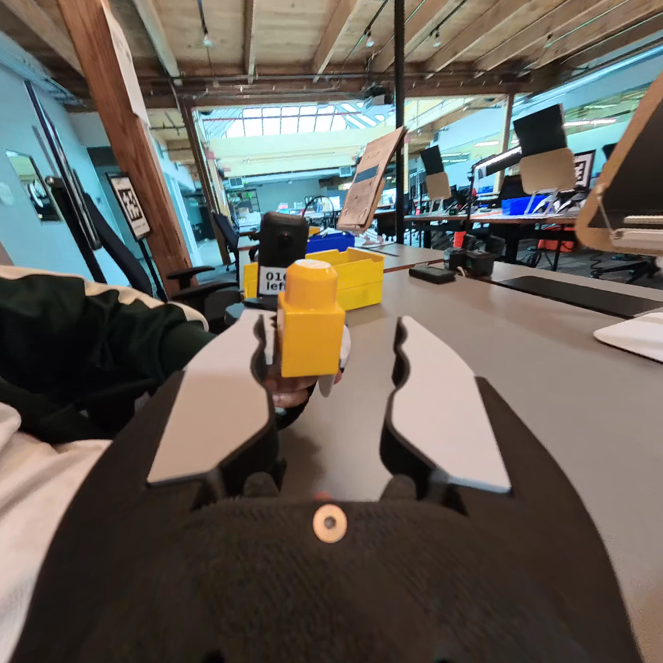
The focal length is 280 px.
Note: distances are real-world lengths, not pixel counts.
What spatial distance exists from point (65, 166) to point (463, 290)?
0.94m

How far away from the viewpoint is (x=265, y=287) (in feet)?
0.94

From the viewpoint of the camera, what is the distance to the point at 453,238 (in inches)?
146.70

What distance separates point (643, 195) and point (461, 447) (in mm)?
447

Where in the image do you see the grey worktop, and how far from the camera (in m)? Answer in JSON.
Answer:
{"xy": [502, 358], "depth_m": 0.369}

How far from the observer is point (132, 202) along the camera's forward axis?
1429 mm

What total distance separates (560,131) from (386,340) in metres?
1.90

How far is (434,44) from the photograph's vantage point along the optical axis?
191.01 inches

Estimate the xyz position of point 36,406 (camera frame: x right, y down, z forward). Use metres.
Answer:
(-0.283, 0.072, 0.267)

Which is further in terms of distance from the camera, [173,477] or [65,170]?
[65,170]

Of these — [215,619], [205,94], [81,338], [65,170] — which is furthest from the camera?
[205,94]

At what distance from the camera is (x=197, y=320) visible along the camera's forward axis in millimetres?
411

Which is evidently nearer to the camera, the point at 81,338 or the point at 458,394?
the point at 458,394

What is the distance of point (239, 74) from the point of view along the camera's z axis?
4.82m

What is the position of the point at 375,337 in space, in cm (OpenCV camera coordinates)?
(7.4, 1.0, 46.9)

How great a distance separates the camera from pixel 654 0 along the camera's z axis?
408.2 cm

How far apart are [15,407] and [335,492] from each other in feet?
0.99

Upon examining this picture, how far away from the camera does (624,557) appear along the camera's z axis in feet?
0.54
